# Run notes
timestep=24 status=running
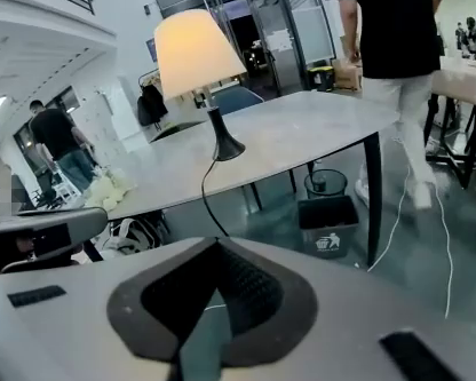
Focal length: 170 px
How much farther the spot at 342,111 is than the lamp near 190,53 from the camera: 8 inches.
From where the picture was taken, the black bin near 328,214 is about 34 inches away.
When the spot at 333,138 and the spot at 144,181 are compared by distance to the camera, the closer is the spot at 333,138.
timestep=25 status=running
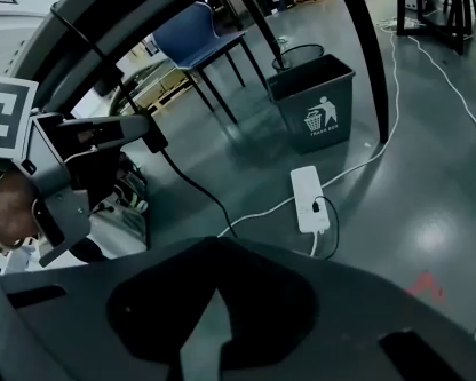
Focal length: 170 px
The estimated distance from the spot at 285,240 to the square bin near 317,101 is 18 inches.
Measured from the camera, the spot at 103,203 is 27 inches away.
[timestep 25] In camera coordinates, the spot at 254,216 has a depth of 26 inches.
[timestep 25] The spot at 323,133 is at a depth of 23 inches.
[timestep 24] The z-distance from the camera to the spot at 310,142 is 16 inches.
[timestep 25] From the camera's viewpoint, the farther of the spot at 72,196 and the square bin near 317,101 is the square bin near 317,101.
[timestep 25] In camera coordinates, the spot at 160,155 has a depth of 49 inches.
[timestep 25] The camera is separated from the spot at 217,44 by 30 inches.
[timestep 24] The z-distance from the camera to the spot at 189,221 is 56 inches.
